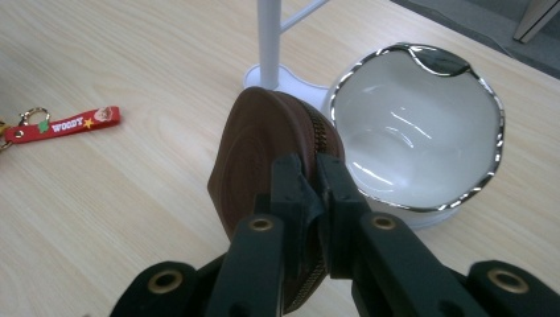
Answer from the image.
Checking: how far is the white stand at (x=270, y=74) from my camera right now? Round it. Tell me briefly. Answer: Roughly 12 in.
